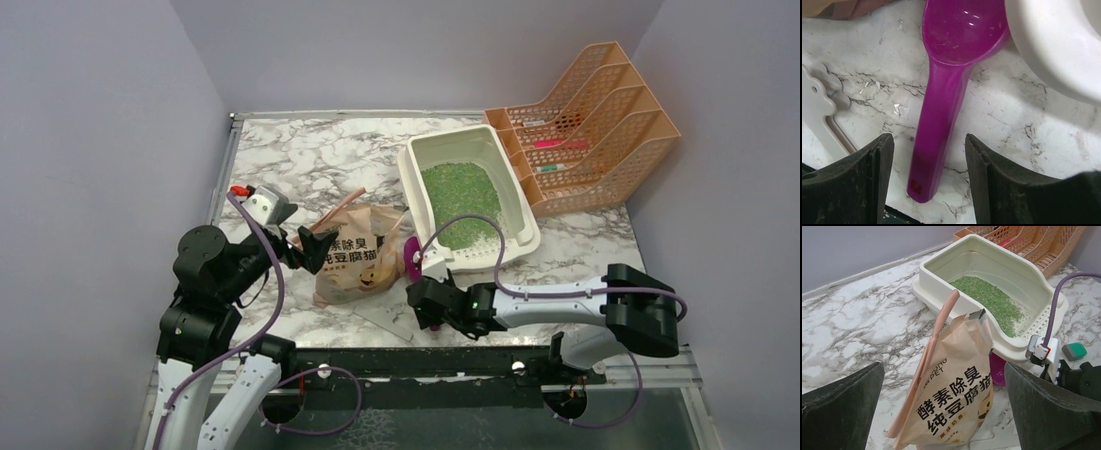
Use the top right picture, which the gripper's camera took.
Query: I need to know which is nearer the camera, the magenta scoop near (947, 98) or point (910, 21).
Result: The magenta scoop near (947, 98).
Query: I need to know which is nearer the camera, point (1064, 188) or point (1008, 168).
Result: Point (1064, 188).
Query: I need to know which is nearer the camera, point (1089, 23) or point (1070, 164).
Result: Point (1089, 23).
